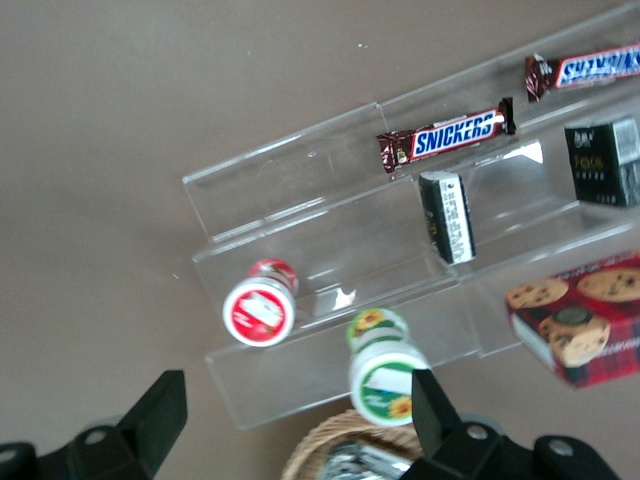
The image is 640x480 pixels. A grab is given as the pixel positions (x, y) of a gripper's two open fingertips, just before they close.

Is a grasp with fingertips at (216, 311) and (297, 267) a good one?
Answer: Yes

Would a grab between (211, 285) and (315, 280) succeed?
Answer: Yes

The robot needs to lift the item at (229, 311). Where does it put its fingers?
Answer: [[222, 324], [288, 259]]

